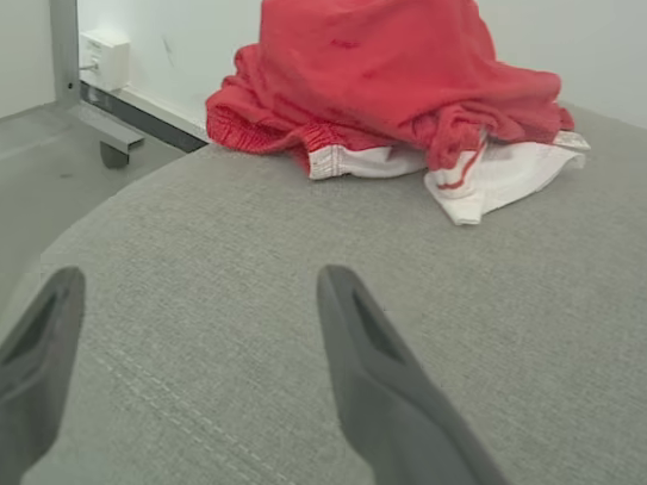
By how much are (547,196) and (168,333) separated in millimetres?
244

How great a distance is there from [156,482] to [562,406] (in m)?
0.168

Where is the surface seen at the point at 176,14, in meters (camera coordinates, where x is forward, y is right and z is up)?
(0.938, -0.240, 0.380)

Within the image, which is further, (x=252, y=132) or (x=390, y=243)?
(x=252, y=132)

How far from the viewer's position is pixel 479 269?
30.8 centimetres

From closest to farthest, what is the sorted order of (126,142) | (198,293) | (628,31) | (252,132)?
(198,293) → (252,132) → (628,31) → (126,142)

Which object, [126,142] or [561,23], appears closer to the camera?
[561,23]

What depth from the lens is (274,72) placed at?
0.352 m

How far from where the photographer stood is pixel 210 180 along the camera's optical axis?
0.349m

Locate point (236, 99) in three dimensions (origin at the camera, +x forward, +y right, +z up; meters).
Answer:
(0.377, -0.057, 0.094)

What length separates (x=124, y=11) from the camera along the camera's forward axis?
38.93 inches

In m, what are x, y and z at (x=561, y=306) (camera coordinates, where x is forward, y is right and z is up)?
(0.296, 0.110, -0.031)

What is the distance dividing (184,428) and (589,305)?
0.651 feet

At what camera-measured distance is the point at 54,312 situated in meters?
0.084

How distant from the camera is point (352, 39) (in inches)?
12.94

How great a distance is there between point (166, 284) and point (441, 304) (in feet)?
0.433

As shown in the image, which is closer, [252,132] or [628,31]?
[252,132]

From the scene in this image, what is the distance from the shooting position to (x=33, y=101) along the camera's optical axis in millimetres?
860

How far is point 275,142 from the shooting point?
374mm

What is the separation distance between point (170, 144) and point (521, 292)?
86.0cm

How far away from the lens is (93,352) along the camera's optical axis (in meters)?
0.252

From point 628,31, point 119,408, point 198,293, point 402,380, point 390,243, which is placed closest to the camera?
point 402,380

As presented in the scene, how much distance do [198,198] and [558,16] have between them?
54.9 centimetres
